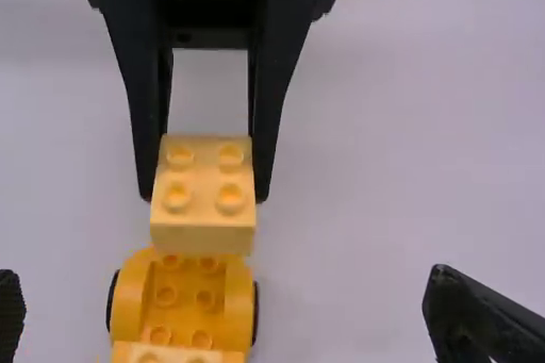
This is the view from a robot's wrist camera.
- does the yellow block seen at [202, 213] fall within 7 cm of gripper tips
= Yep.
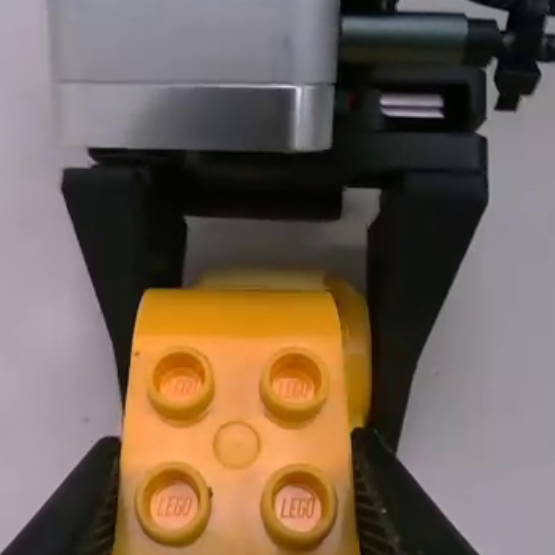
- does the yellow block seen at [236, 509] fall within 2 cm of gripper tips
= Yep.
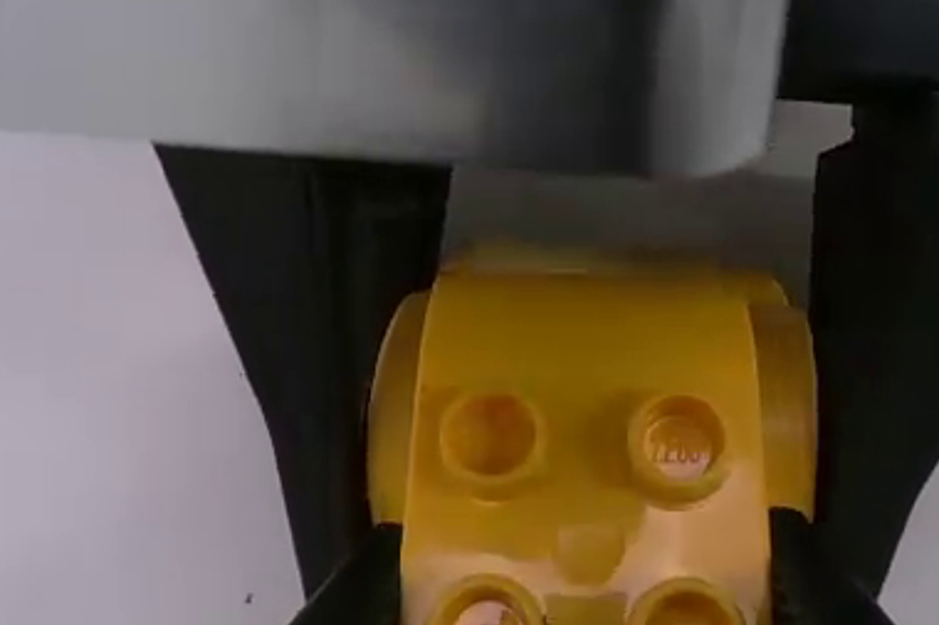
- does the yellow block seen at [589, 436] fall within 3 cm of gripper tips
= Yep.
